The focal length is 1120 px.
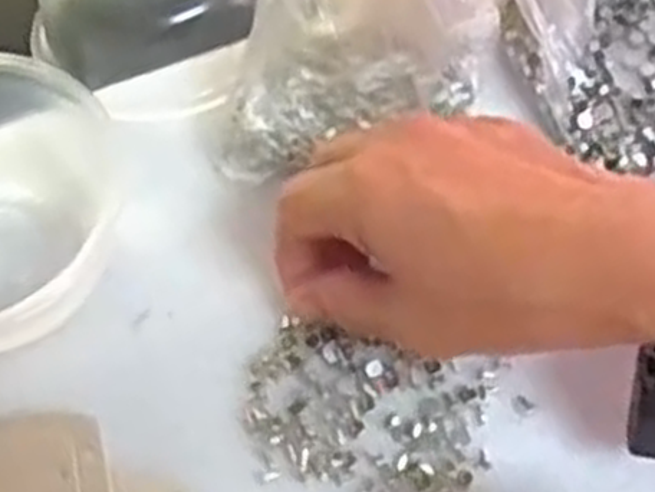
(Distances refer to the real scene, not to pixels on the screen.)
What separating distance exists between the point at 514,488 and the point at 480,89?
0.524 feet

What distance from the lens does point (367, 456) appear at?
37.3 centimetres

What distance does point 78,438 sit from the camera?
0.360 m

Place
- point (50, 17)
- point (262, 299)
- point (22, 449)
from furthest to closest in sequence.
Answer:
point (50, 17)
point (262, 299)
point (22, 449)

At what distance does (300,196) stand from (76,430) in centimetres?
10.5

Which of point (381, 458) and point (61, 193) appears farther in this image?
point (61, 193)

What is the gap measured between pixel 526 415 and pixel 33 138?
0.214 m

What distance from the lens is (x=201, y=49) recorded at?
0.456 meters

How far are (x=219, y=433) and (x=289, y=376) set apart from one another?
0.032 metres

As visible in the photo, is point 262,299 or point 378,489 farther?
point 262,299

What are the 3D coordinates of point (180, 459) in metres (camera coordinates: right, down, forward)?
(-0.050, 0.072, 0.374)

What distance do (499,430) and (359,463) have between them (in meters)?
0.048

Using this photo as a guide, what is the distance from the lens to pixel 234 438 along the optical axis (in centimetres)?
37.8

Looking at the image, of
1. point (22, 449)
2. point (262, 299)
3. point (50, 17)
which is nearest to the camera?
point (22, 449)

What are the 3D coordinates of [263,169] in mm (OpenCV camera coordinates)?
(-24, -29, 429)

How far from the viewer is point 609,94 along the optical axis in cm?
44.0

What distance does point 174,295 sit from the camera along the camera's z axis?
40.6cm

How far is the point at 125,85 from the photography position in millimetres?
452

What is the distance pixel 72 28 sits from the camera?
45.5cm

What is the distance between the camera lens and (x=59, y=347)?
1.302 feet

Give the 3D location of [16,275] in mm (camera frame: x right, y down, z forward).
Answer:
(-117, 11, 418)

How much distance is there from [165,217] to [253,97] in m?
0.056

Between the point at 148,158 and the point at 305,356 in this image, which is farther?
the point at 148,158
